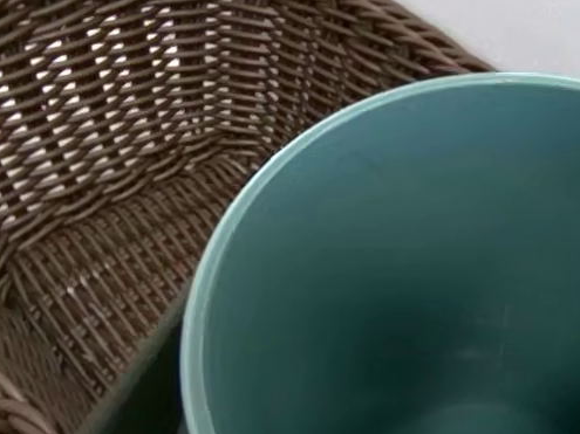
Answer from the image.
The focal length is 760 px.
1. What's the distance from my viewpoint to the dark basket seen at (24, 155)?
31 cm.
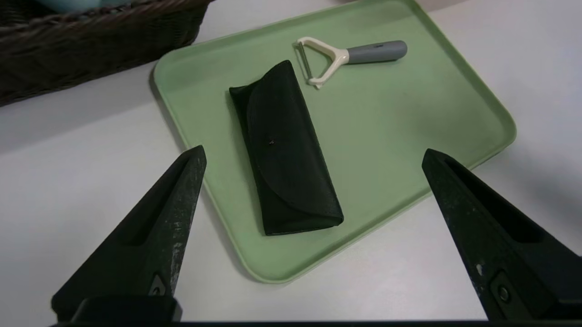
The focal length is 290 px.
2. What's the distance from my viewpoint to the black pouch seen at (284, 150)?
27 cm.
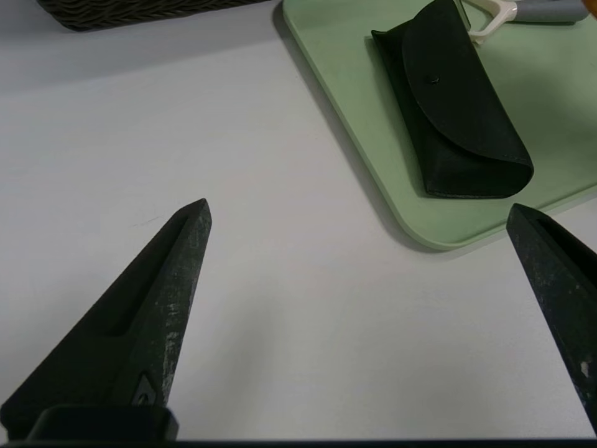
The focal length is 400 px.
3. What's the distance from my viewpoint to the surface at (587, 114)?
33 cm.
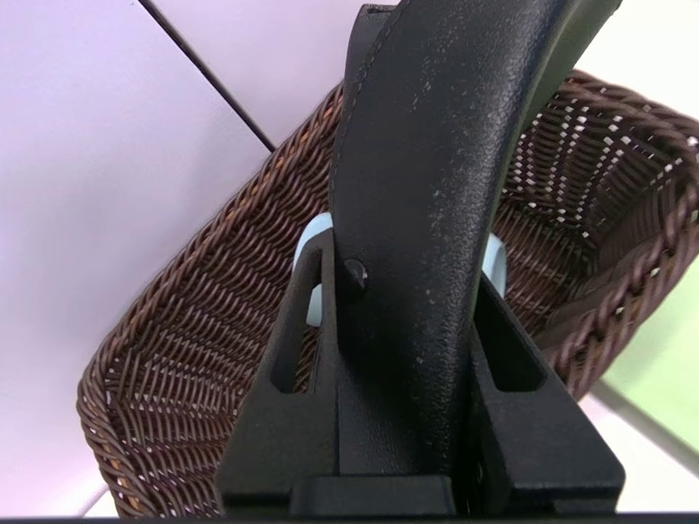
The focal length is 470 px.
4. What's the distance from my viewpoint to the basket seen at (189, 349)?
29 cm.
